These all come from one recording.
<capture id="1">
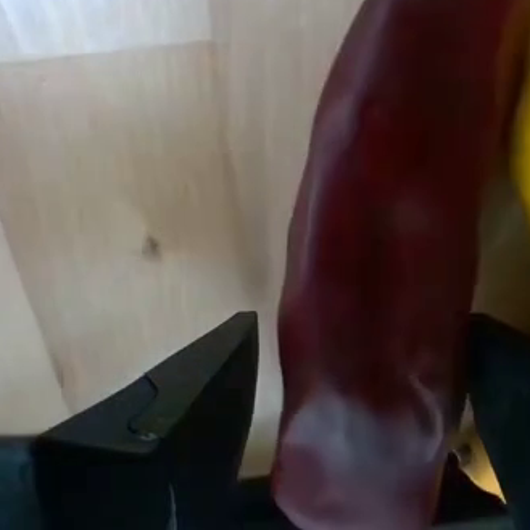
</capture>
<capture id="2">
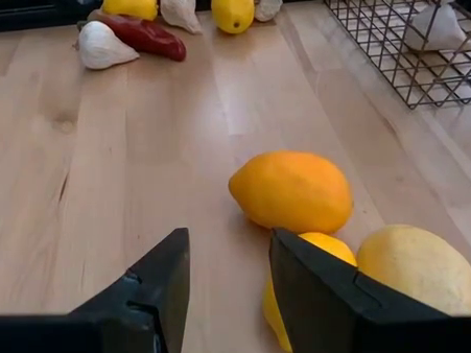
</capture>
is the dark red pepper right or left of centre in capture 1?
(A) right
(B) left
(A)
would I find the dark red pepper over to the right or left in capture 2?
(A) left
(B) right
(A)
